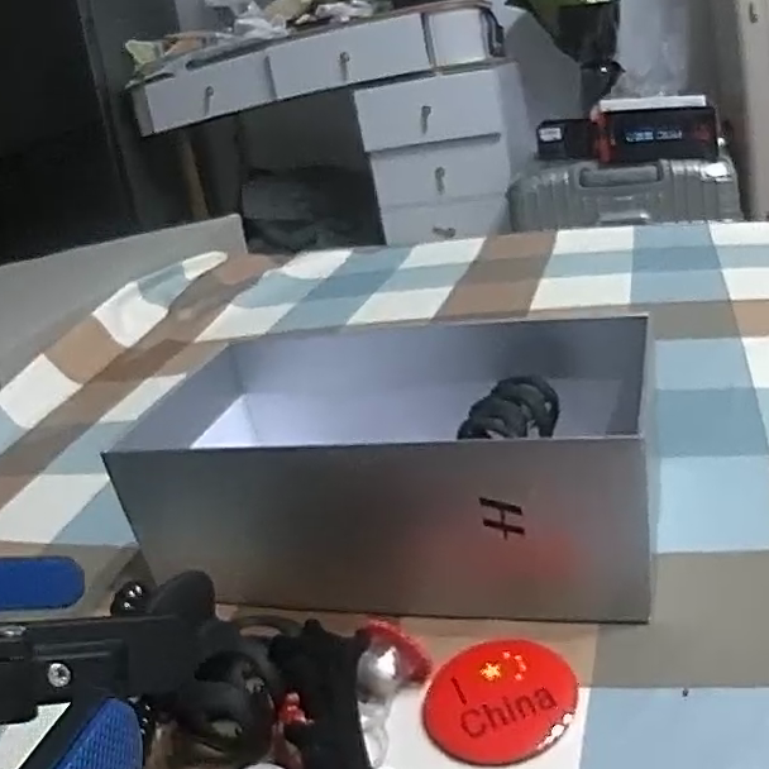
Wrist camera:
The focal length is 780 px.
Along the horizontal axis of the image, is the grey box @ column 305, row 468 left or right of the red round badge?
a: left
b: right
a
Do you think the red round badge is too wide for the gripper fingers if they open to 2cm?
a: Yes
b: No
a
in the photo, does the grey box @ column 305, row 468 have to go down or up to get to the red round badge?
a: up
b: down
b
